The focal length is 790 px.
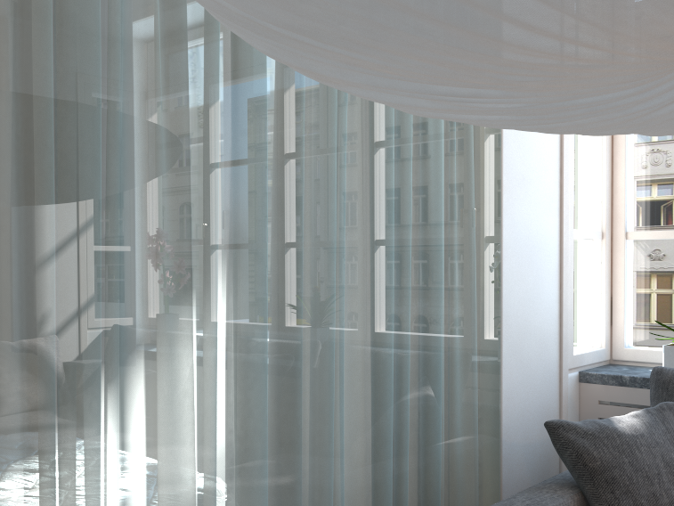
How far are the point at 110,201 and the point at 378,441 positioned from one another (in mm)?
1038

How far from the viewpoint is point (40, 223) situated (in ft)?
4.76

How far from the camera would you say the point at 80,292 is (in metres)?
1.51

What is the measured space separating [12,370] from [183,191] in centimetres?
51

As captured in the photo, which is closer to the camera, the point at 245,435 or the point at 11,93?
the point at 11,93

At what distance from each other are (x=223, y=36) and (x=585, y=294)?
3511 centimetres

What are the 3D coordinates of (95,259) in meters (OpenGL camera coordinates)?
(-0.46, -0.01, -1.53)

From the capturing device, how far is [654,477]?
228 cm

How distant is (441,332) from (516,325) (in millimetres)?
480

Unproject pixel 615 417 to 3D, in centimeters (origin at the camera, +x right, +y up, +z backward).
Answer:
(90, -53, -250)

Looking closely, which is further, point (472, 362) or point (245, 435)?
point (472, 362)

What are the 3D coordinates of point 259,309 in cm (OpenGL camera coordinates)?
(-18, -13, -185)

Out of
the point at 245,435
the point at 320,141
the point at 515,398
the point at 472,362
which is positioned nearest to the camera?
the point at 245,435

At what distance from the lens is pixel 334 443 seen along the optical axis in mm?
2036

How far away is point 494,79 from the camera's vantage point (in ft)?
2.88

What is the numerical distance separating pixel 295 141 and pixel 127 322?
2.07ft

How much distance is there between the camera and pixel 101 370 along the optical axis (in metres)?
1.54

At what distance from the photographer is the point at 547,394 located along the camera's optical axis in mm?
2945

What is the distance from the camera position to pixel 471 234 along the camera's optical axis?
2550 millimetres

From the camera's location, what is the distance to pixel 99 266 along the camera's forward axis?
1.54 metres

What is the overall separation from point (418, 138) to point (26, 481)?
4.68 ft

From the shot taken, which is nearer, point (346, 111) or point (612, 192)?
point (346, 111)

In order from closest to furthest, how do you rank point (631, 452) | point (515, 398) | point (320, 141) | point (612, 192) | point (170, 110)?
point (170, 110), point (320, 141), point (631, 452), point (515, 398), point (612, 192)
